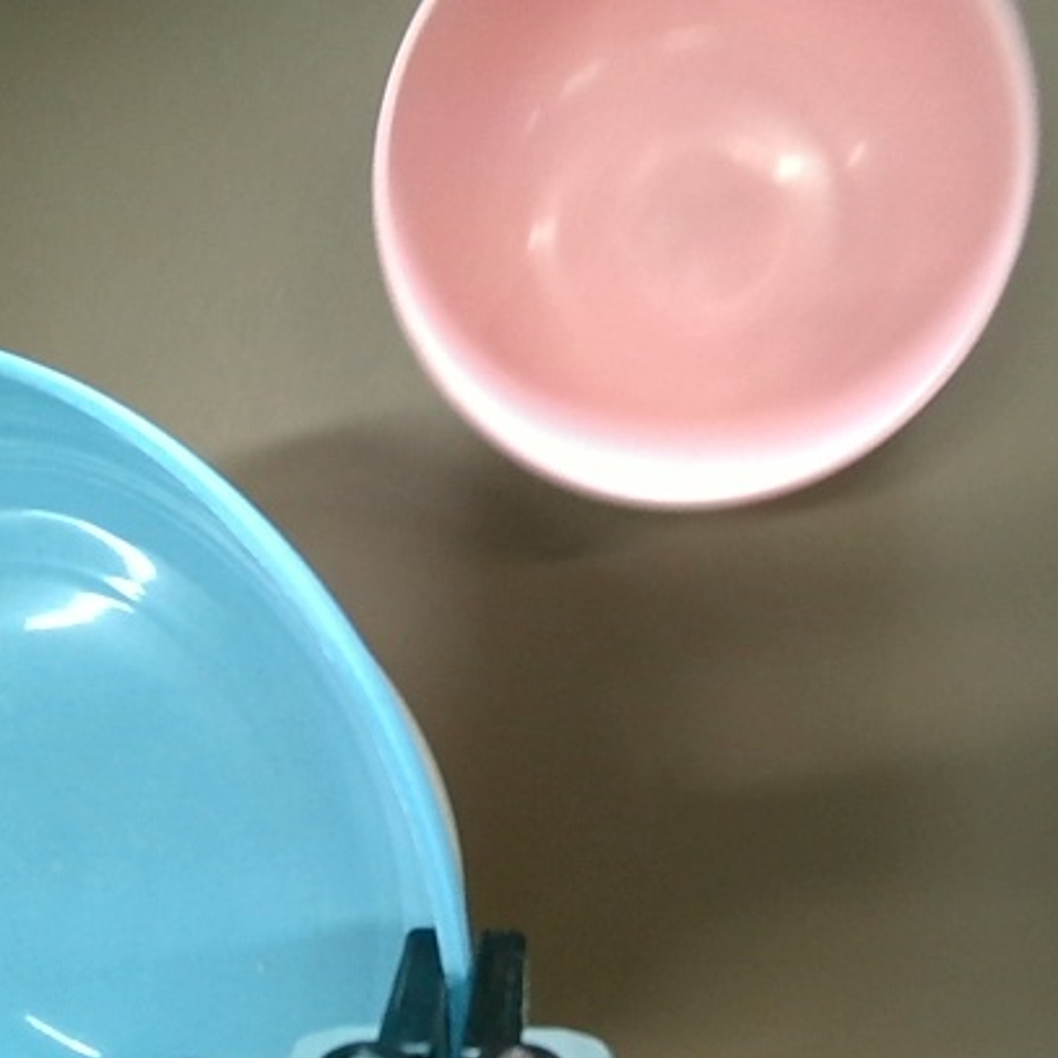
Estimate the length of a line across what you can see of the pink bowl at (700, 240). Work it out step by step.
Physical span ≈ 13.1 cm
Opposite edges: (380, 253), (1015, 253)
Span in pixels = 1015 - 380 = 635 px
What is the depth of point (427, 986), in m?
0.140
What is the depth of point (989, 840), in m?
0.272
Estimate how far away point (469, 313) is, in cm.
23.5
